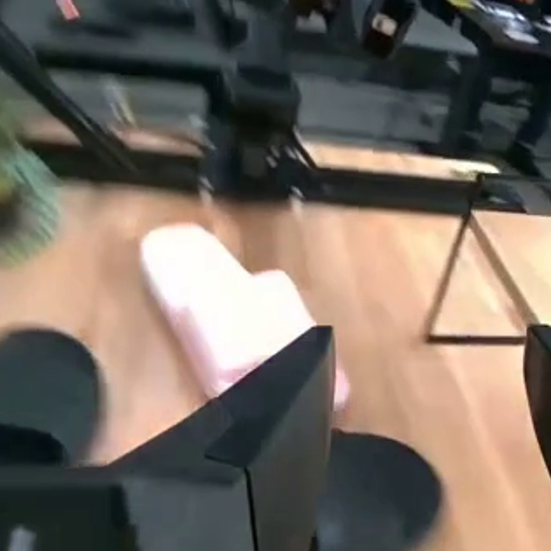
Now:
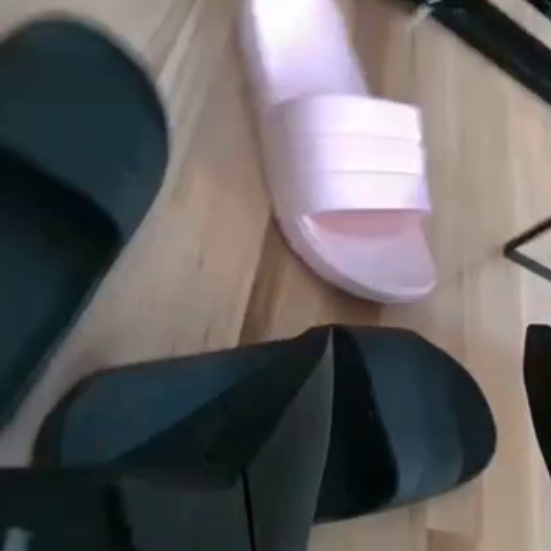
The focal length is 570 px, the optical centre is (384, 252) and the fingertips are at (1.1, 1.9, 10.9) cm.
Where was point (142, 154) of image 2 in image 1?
[79, 392]
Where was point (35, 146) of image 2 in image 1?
out of view
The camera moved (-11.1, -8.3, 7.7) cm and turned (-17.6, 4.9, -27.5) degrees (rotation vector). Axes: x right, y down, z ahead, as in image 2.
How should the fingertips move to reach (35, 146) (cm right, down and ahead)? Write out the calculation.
In image 1: out of view, so can't triangulate
Depth by eye ≈ 22.5 cm
Right of the camera = (x - centre x) · depth / focal length = (35 - 384) · 22.5 / 570 = -13.8 cm
Down from the camera = (y - centre y) · depth / focal length = (146 - 252) · 22.5 / 570 = -4.2 cm
Offset = (right, down, depth) - fingertips = (-13.8, -4.2, 22.5) - (1.1, 1.9, 10.9) = (-14.9, -6.1, 11.6) cm
Between the fingers? no
